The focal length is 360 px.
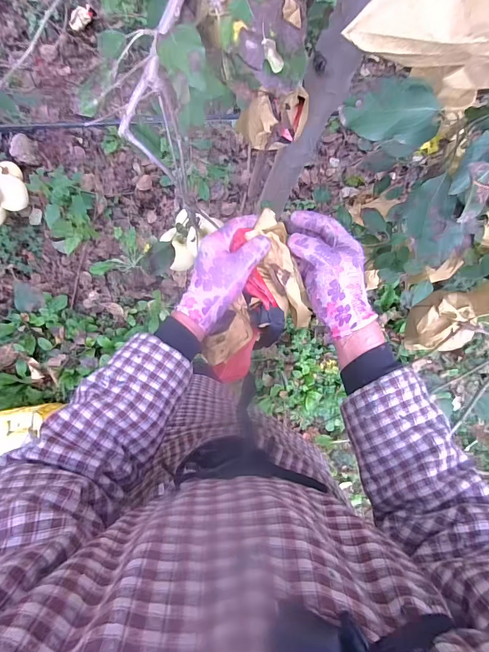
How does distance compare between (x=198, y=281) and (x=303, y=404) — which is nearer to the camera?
(x=198, y=281)

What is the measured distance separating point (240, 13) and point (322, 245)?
0.740ft

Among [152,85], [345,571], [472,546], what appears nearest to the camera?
[345,571]

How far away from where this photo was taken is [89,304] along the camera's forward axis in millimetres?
1337

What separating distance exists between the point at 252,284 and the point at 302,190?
1170mm

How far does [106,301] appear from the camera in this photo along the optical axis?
52.76 inches

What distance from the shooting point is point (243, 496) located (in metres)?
0.27

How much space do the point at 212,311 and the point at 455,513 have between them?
308 mm

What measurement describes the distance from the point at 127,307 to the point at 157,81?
3.301ft

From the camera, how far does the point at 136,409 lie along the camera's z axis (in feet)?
1.20

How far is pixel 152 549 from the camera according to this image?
0.22 metres

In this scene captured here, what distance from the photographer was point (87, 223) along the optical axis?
4.362ft

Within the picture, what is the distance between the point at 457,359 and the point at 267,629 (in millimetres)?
1366

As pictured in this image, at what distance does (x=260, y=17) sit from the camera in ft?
1.06

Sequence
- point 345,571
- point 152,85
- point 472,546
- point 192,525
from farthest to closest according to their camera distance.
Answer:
point 152,85 → point 472,546 → point 192,525 → point 345,571

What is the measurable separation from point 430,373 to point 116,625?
4.409 ft

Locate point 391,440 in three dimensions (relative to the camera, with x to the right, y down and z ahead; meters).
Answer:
(0.150, 0.116, 0.360)

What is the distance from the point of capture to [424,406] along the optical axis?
37.2 cm

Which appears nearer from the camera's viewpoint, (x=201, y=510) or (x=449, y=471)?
(x=201, y=510)

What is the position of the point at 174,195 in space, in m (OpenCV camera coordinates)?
(-0.279, -0.518, 1.425)

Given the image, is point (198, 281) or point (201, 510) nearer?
point (201, 510)

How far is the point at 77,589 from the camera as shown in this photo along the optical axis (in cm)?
19.2

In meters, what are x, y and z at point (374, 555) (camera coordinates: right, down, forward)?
(0.090, 0.159, 0.245)
